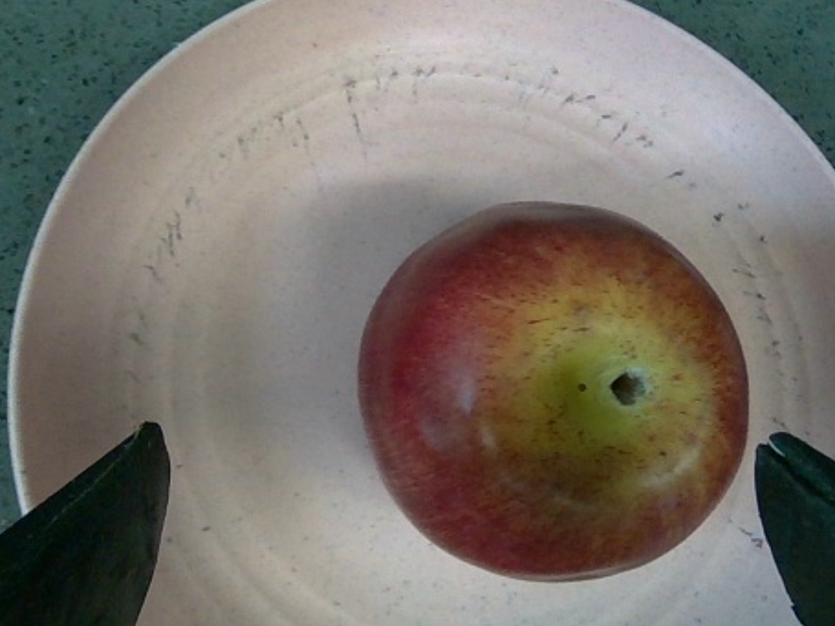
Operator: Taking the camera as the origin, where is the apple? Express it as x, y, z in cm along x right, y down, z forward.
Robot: 2.9, 1.3, 12.6
